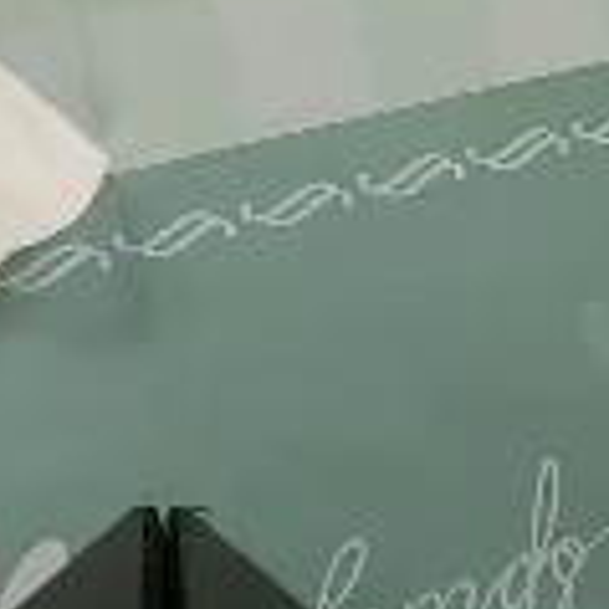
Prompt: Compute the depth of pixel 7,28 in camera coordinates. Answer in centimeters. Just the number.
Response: 29.8

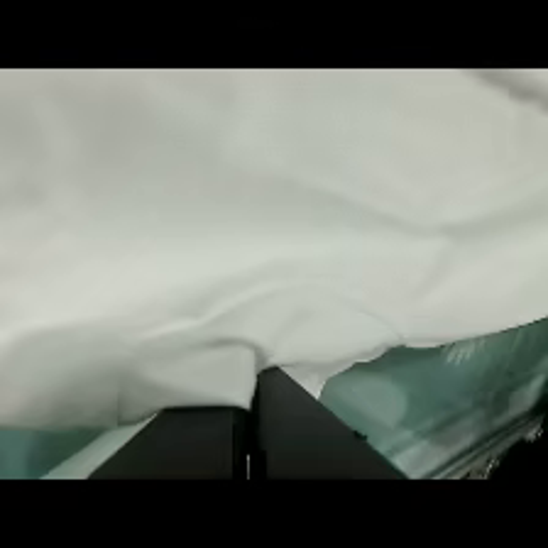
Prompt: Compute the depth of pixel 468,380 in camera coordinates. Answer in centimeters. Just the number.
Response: 51.1

